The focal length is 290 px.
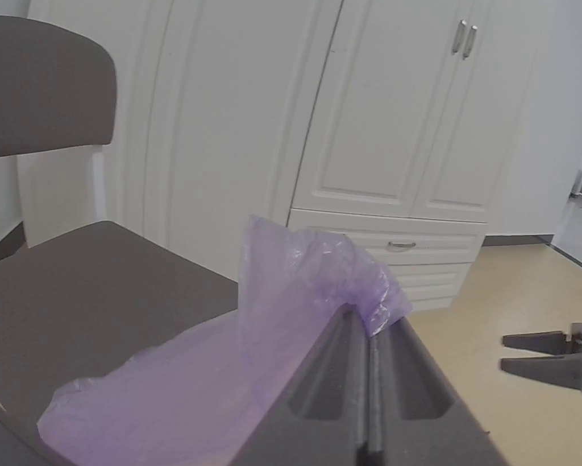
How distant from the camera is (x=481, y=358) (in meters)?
0.963

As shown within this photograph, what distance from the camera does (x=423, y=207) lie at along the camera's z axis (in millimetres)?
920

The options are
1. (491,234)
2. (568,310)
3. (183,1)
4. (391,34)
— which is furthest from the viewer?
(491,234)

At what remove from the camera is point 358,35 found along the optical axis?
618 mm

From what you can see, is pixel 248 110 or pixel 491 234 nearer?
pixel 248 110

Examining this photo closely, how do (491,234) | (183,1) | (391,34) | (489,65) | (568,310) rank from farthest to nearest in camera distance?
1. (491,234)
2. (568,310)
3. (489,65)
4. (391,34)
5. (183,1)

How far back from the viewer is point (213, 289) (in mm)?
516

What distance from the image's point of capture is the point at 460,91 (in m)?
0.723

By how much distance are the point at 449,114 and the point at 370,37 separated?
0.352 metres

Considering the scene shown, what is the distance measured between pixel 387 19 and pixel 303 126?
0.366 m

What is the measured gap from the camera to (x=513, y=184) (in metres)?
1.603

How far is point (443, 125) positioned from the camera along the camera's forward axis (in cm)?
77.5

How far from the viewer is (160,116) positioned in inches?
26.74

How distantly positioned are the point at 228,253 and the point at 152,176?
0.997ft

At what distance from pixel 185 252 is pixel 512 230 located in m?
2.164

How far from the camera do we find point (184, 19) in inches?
22.27

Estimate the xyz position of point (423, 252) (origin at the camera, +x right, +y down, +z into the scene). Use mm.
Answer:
(472, 88, 1011)

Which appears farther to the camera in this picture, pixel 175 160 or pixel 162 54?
pixel 175 160

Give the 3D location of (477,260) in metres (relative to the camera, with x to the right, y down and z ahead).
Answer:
(1.144, 0.228, 1.643)

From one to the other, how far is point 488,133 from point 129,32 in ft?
3.628

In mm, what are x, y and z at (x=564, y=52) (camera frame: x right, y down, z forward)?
(1804, -1130, 1149)

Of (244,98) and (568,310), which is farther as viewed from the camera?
(568,310)

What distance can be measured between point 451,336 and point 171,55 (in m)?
1.326
